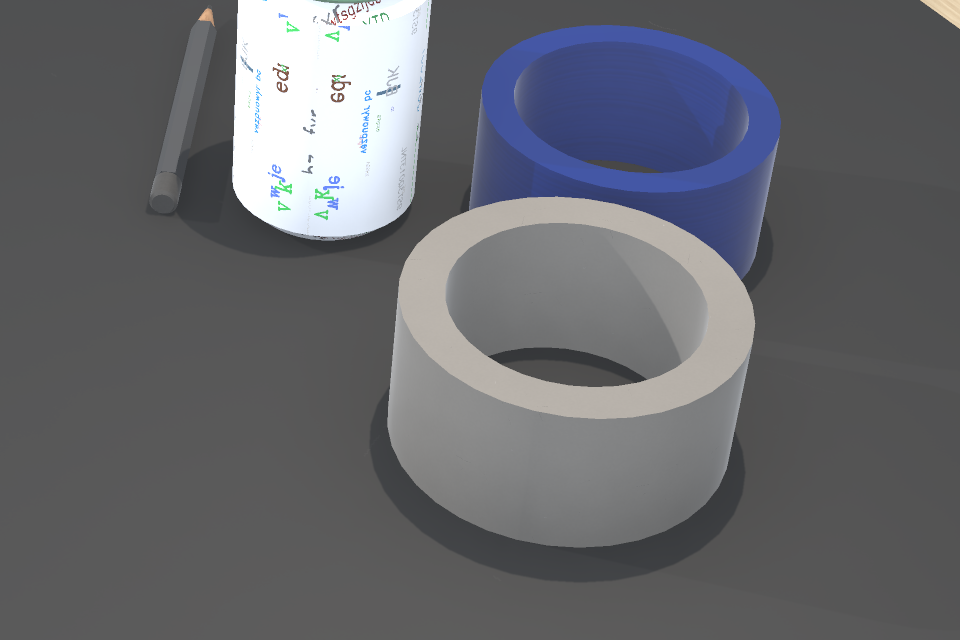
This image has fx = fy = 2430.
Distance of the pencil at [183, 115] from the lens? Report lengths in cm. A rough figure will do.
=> 82 centimeters
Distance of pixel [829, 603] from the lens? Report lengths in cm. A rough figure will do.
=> 68 centimeters
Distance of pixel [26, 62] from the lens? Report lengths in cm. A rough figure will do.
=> 85 centimeters
